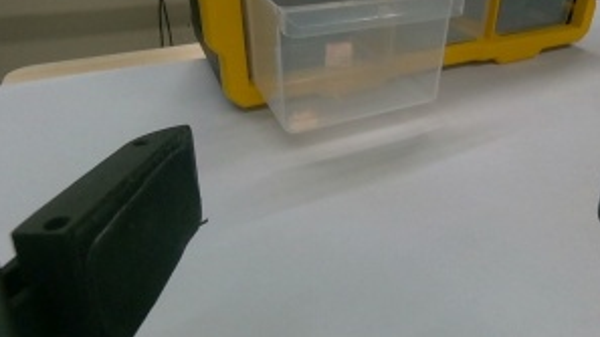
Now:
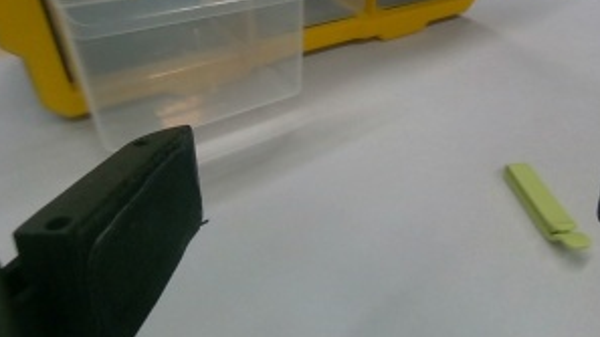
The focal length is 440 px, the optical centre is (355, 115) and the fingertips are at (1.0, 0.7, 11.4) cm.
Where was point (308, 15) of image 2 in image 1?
[449, 32]
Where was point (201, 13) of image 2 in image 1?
[375, 22]
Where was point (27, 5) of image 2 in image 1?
[233, 15]
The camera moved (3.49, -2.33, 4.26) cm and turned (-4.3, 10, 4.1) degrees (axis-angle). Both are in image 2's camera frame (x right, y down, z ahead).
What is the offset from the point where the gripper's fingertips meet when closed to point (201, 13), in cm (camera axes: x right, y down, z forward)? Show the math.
Match in image 1: (375, 22)
Lens distortion: small
Corrected for the turn = (375, 22) rotated by (4.3, -10, -4.1) degrees = (289, -13)
Shift in x = 289 − 201 = 88 px
Pixels from centre = 289 − 355 = -66 px
Depth = (focal length × move right − pixels from centre × move ahead) / shift = (440 × 3.49 − (-66) × 4.26) / 88 = (1535.6 − (-281.16)) / 88 = 1816.76 / 88 = 20.6 cm
Right of the camera = (x − centre x) × depth / focal length = (201 − 355) × 20.6 / 440 = -7.2 cm
Down from the camera = (y − centre y) × depth / focal length = (13 − 115) × 20.6 / 440 = -4.8 cm
Offset = (right, down, depth) − fingertips = (-7.2, -4.8, 20.6) − (1.0, 0.7, 11.4) = (-8.2, -5.5, 9.2) cm
If I closed now, would that point be between the fingertips? no
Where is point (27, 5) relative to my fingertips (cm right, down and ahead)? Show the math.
Match in image 1: (233, 15)
Lens distortion: small
Corrected for the turn = (233, 15) rotated by (4.3, -10, -4.1) degrees = (133, -16)
Shift in x = 133 − 27 = 106 px
Pixels from centre = 133 − 355 = -222 px
Depth = (focal length × move right − pixels from centre × move ahead) / shift = (440 × 3.49 − (-222) × 4.26) / 106 = (1535.6 − (-945.72)) / 106 = 2481.32 / 106 = 23.4 cm
Right of the camera ≈ -17.7 cm
Down from the camera ≈ -6.0 cm
Offset = (right, down, depth) − fingertips = (-17.7, -6.0, 23.4) − (1.0, 0.7, 11.4) = (-18.7, -6.7, 12.0) cm
If I closed now, would that point be between the fingertips? no
